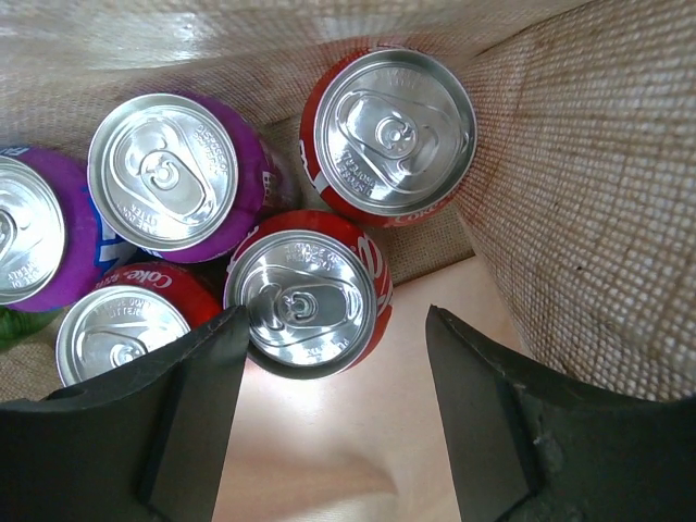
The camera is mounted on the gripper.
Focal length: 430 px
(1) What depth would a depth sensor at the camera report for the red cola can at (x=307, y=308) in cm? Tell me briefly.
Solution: 14.6 cm, roughly.
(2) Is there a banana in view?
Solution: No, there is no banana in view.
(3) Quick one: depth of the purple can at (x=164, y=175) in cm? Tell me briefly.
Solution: It's 14.7 cm away.
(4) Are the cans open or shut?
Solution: Shut
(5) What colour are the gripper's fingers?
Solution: The gripper's fingers are black.
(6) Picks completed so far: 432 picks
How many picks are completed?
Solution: 432 picks have been completed so far.
